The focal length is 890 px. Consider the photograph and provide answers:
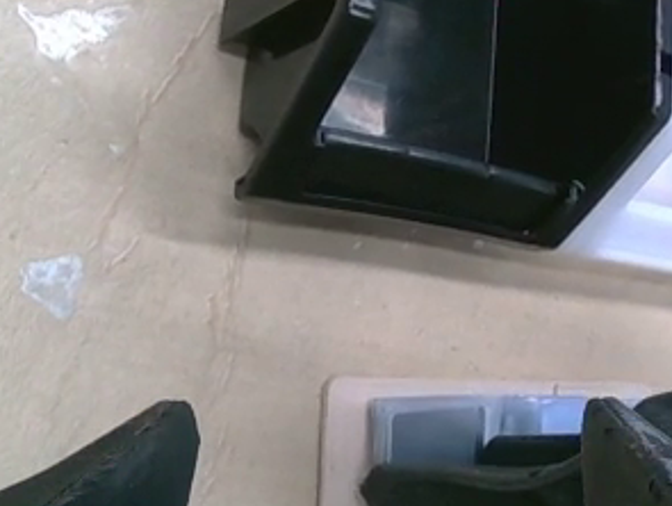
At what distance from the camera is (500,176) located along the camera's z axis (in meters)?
0.274

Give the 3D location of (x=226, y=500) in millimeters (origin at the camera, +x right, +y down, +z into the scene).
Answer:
(-32, 75, 271)

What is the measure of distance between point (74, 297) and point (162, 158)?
0.048 meters

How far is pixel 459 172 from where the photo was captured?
10.47 inches

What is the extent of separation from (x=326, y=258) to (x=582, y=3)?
12.3 centimetres

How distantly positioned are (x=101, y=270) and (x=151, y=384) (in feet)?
0.117

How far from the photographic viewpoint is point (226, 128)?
10.94 inches

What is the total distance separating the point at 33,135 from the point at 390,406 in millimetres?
140

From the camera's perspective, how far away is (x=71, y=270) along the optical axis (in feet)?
0.827

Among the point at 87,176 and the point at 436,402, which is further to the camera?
the point at 436,402

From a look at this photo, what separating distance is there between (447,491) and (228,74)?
0.141 metres

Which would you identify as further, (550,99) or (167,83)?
(550,99)

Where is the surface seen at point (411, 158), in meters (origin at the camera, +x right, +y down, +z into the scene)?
(0.022, -0.027, 0.257)

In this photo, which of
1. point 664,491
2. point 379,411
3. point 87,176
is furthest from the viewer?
point 379,411

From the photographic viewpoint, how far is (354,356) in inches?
11.68

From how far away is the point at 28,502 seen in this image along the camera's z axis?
99 millimetres

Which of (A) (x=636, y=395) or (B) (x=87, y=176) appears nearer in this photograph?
(B) (x=87, y=176)

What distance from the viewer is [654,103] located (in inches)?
10.39

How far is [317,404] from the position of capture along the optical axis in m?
0.289

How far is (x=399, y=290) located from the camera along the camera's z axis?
307 millimetres

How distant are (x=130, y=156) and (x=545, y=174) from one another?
0.135m

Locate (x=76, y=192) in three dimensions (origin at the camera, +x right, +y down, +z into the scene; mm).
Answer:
(-71, -17, 254)

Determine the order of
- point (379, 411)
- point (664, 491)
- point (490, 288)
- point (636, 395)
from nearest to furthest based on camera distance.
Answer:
point (664, 491) → point (379, 411) → point (490, 288) → point (636, 395)
